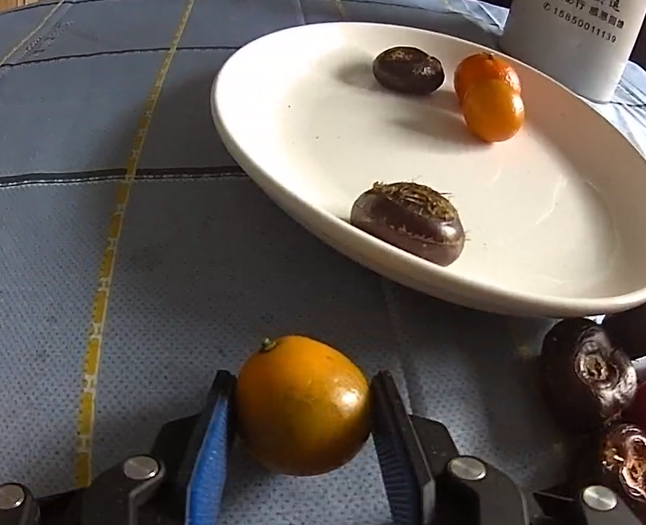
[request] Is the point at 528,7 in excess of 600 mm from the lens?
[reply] no
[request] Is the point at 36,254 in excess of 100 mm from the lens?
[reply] yes
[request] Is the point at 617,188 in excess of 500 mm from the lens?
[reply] no
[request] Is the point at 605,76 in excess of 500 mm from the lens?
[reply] no
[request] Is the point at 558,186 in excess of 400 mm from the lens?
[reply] no
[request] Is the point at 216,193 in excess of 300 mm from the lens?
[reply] no
